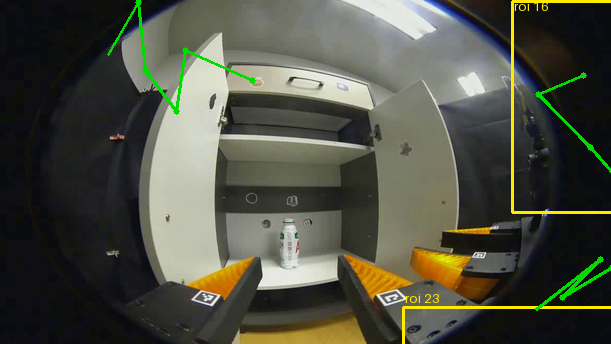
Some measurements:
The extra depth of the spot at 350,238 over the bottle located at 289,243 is 15.9 cm.
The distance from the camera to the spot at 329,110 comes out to 57.5 cm.
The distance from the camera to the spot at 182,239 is 17.6 cm.
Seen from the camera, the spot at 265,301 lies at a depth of 48.5 cm.
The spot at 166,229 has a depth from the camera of 13.8 cm.
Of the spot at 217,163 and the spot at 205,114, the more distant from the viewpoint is the spot at 217,163.
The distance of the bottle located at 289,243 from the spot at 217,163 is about 37.8 cm.
